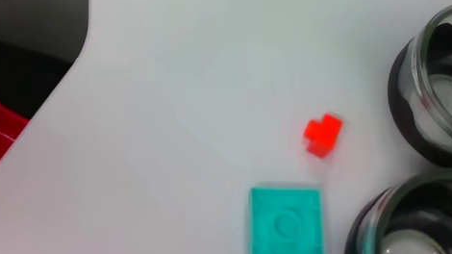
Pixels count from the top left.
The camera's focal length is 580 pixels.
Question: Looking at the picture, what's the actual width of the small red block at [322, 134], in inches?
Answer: Around 0.6 in, I'd say.

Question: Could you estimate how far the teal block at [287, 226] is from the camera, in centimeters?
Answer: It's about 25.8 cm away.

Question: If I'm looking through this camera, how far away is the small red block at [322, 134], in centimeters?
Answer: 27.3 cm from the camera.

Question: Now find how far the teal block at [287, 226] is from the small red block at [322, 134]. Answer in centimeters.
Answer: About 4.5 cm.

